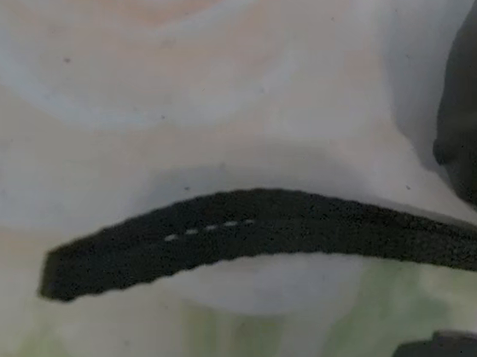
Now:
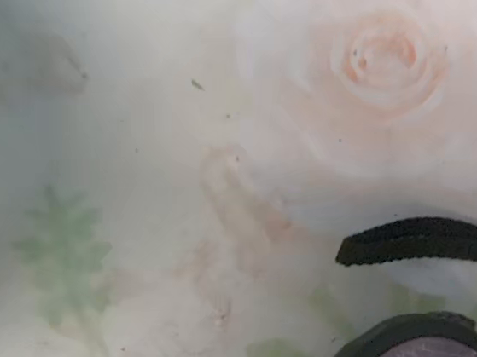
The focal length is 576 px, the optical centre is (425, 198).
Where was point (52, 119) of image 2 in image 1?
out of view
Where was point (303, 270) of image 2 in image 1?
out of view
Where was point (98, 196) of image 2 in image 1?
out of view
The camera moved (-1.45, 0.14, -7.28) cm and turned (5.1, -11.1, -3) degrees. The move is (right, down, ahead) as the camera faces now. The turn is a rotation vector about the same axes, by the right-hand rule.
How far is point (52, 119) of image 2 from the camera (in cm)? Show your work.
In image 1: out of view, so can't triangulate
Estimated depth ≈ 16.4 cm
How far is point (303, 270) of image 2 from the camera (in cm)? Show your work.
In image 1: out of view, so can't triangulate
Estimated depth ≈ 17.9 cm
